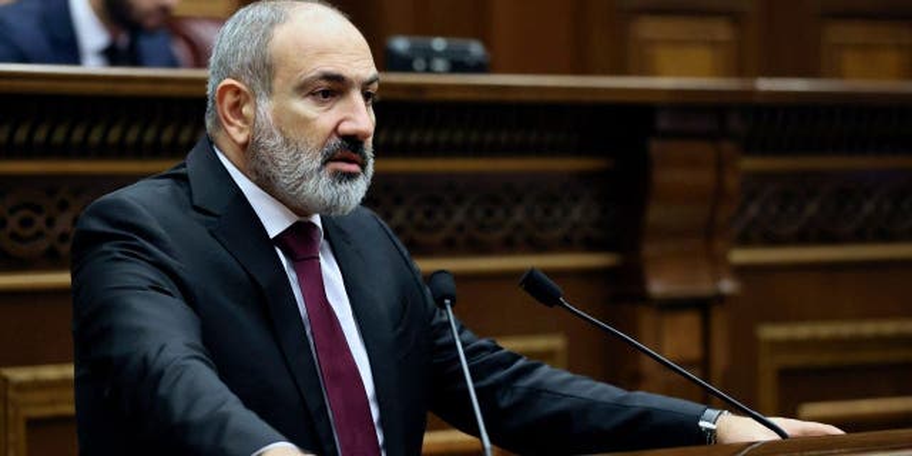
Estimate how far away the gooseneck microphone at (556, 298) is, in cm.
681.3
